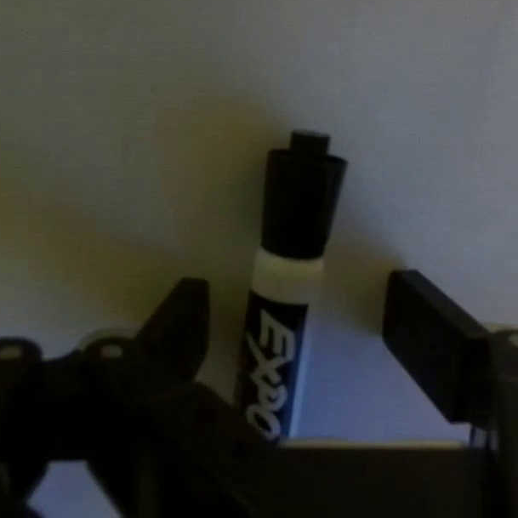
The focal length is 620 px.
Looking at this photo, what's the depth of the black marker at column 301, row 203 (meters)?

About 0.139 meters from the camera.

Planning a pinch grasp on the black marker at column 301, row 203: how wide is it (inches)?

It measures about 0.6 inches.

